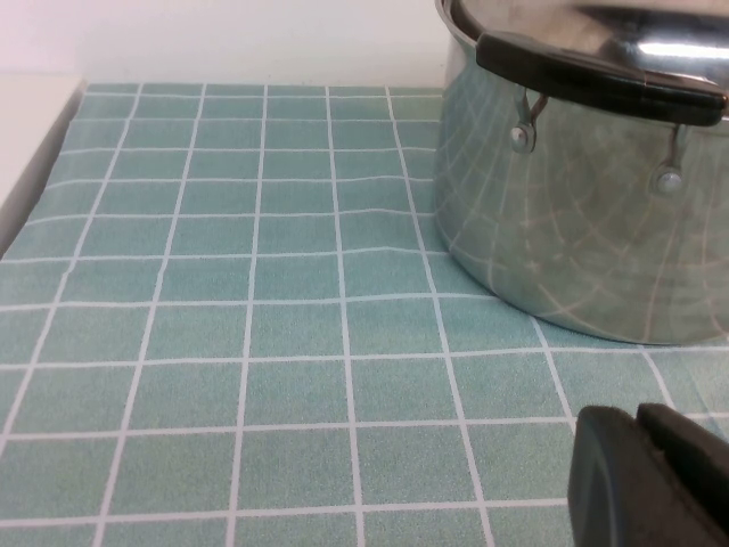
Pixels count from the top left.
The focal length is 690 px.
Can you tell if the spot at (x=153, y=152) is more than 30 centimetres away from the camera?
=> Yep
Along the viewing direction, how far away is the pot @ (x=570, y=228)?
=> About 30.8 centimetres
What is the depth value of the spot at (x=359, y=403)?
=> About 30.6 centimetres
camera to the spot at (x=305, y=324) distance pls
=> About 34.3 centimetres
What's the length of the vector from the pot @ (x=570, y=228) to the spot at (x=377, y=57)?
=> About 31.2 centimetres
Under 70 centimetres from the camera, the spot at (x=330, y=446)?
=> Yep
